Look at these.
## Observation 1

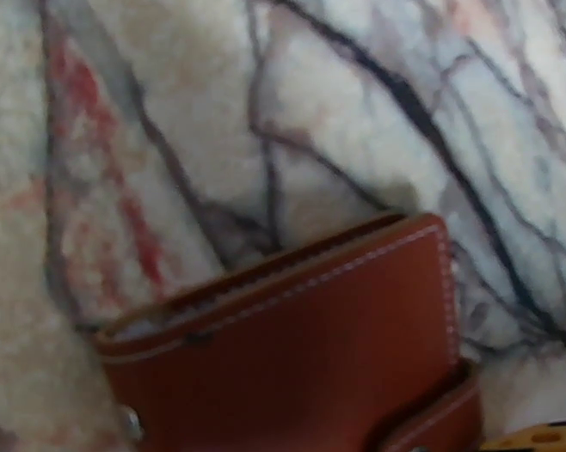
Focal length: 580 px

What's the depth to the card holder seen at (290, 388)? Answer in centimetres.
10.2 centimetres.
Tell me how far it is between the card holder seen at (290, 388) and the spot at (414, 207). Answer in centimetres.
5.6 centimetres.
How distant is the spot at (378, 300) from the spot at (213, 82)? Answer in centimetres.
5.3 centimetres.
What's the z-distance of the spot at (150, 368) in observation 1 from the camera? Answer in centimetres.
8.8 centimetres.
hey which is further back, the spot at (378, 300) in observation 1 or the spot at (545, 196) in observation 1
The spot at (545, 196) in observation 1.
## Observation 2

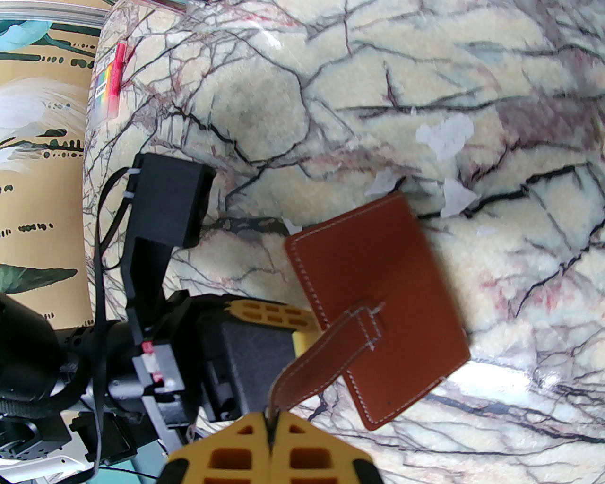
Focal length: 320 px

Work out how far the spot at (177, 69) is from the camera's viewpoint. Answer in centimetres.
29.5 centimetres.
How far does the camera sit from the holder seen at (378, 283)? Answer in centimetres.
14.2 centimetres.
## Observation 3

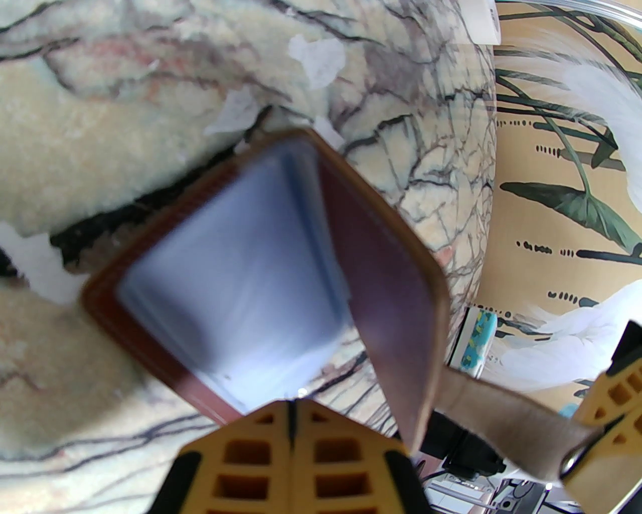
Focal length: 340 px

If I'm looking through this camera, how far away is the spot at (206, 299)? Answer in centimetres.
10.1 centimetres.
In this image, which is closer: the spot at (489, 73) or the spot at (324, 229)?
The spot at (324, 229).
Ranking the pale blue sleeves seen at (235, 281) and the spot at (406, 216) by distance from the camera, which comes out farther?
The spot at (406, 216).
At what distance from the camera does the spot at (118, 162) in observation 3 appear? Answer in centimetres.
7.4 centimetres.
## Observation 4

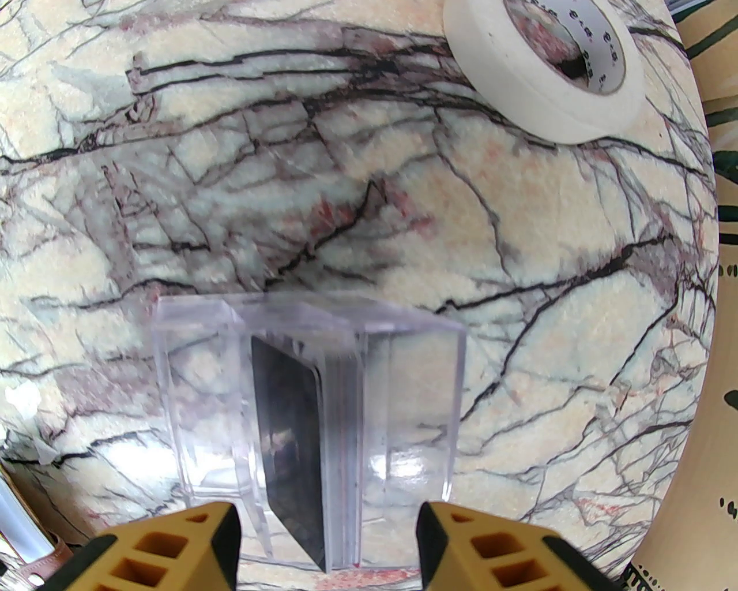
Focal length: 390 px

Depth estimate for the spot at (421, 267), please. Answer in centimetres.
17.0 centimetres.
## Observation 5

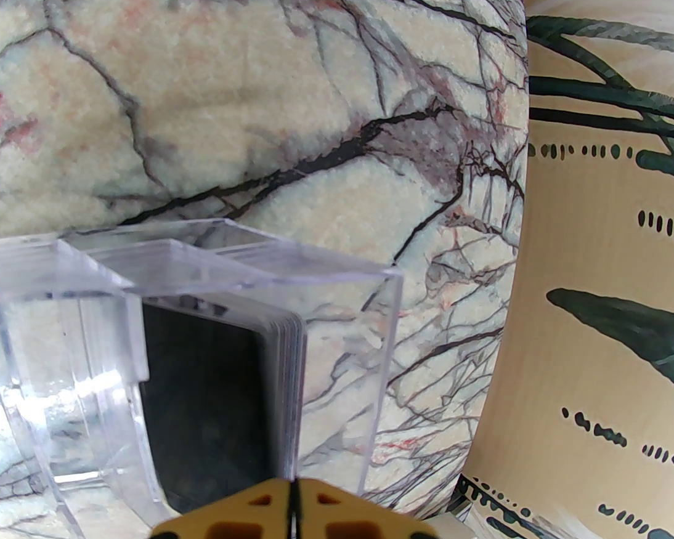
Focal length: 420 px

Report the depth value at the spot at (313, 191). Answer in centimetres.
16.1 centimetres.
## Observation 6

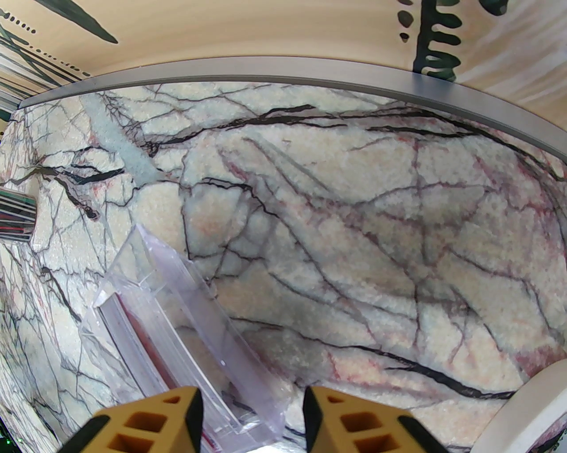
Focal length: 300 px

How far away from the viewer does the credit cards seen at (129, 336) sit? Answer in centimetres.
11.2 centimetres.
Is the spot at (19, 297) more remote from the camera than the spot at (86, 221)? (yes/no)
Yes.
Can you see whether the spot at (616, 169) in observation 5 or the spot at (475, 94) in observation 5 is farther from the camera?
The spot at (616, 169) in observation 5.
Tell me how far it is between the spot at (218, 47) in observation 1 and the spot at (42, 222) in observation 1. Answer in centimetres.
4.6 centimetres.
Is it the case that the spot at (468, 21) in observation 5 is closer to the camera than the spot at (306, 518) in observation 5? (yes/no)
No.
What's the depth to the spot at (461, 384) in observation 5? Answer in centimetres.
28.5 centimetres.
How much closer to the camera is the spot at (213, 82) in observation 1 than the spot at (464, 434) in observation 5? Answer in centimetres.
21.6 centimetres.
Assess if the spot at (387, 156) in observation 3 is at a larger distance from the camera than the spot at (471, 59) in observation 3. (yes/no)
No.
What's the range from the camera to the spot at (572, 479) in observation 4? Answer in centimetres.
19.6 centimetres.
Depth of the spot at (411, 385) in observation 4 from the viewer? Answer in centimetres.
17.7 centimetres.
